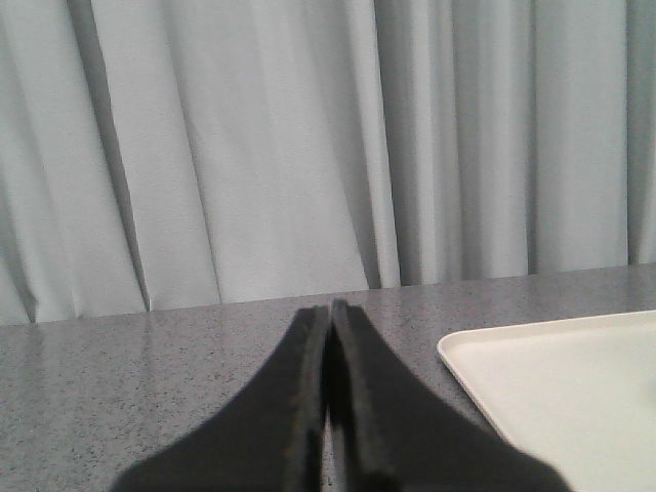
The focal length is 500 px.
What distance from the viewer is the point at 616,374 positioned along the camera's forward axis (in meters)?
0.38

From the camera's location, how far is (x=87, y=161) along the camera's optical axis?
0.59 meters

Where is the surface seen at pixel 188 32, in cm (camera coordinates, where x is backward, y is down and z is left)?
(-60.2, -22.7, 16.7)

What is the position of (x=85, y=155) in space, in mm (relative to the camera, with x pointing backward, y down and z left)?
(-591, -79, 284)

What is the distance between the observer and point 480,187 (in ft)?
2.21

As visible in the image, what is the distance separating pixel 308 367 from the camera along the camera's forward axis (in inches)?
3.48

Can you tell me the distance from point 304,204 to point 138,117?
218 mm

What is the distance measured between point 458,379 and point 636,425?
0.366ft

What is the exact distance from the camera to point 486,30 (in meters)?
0.64

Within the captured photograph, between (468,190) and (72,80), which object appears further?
(468,190)

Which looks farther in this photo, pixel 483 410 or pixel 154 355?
pixel 154 355

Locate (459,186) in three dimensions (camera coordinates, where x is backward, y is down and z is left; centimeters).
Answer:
(-69.0, -5.1, -18.0)

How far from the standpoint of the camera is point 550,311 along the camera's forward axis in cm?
52.6

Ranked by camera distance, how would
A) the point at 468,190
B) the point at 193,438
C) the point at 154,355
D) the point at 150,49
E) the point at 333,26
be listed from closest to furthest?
the point at 193,438 → the point at 154,355 → the point at 150,49 → the point at 333,26 → the point at 468,190

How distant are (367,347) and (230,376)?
36.5 cm

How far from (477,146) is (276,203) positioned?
276 mm

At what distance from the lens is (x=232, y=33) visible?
60.4cm

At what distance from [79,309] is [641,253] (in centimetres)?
73.5

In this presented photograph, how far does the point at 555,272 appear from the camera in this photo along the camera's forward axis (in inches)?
27.66

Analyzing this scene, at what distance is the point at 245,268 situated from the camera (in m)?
0.64

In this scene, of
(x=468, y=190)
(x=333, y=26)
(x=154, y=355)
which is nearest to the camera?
(x=154, y=355)

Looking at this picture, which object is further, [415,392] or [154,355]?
[154,355]

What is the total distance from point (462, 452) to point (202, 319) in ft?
1.82
